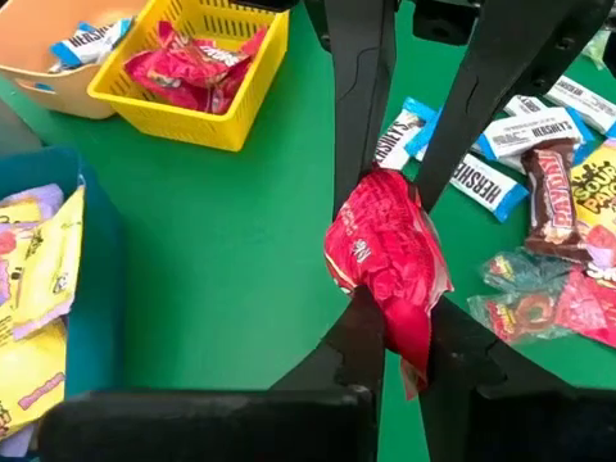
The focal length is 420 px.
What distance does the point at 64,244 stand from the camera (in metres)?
0.24

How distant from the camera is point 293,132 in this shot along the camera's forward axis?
350 millimetres

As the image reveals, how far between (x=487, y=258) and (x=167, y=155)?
0.26m

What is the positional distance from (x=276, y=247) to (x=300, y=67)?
0.18 meters

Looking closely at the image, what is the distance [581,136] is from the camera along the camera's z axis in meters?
0.30

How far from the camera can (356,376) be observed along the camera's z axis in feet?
0.20

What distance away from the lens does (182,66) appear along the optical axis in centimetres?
33.2

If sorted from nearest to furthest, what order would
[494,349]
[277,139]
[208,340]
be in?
[494,349]
[208,340]
[277,139]

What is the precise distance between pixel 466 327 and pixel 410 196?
0.146 feet

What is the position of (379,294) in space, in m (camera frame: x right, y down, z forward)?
(0.016, 0.014, 0.093)

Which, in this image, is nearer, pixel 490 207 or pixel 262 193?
pixel 490 207

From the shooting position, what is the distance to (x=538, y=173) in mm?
286

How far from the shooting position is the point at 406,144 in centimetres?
32.3

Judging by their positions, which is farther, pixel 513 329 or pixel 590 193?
pixel 590 193

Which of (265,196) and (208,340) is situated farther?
(265,196)

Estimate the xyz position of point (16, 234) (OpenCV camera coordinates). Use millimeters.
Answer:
(-189, 2, 283)

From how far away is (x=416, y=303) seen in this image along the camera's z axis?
3.43 inches

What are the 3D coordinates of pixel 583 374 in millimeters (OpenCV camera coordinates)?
(172, 90, 244)

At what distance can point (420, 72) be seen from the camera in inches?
14.53

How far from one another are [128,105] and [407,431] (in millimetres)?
289

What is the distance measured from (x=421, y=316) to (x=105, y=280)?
24.6 cm

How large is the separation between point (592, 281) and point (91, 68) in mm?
389

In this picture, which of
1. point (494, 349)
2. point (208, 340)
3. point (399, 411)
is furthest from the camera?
point (208, 340)
